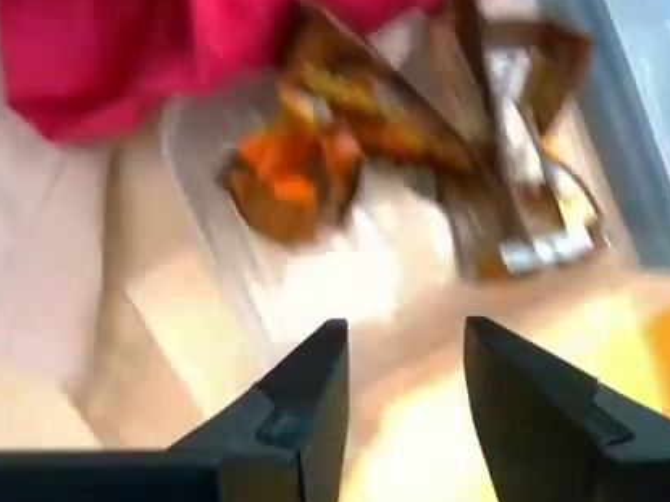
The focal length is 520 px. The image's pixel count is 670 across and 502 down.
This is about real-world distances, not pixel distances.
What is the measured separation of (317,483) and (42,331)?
0.183 m

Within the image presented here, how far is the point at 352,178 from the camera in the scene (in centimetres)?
21.4

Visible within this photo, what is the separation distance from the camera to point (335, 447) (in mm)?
90

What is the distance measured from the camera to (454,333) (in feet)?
0.871

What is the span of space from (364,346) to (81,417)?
144 mm

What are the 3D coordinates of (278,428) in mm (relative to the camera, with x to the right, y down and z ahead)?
(-7, 22, 64)

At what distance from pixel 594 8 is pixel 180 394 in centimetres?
26.1

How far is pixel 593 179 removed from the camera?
0.262m

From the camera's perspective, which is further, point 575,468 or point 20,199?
point 20,199

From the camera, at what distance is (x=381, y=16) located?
0.518 ft

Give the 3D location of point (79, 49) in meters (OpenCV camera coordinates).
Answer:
(-0.099, -0.078, 0.206)

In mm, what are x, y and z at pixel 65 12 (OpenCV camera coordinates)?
(-102, -90, 200)

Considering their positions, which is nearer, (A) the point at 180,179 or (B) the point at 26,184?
(B) the point at 26,184

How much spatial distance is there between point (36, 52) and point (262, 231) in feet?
0.361

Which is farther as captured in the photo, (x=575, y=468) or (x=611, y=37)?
(x=611, y=37)

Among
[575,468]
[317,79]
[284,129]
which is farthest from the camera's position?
[284,129]

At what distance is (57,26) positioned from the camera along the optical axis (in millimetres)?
203

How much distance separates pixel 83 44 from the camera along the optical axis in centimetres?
20.5

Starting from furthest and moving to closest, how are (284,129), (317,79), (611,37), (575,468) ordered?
(611,37), (284,129), (317,79), (575,468)

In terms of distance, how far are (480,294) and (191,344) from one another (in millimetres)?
150

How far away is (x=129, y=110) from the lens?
187mm

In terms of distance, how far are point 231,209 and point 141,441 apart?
127 mm

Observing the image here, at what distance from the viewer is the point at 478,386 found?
0.093 metres
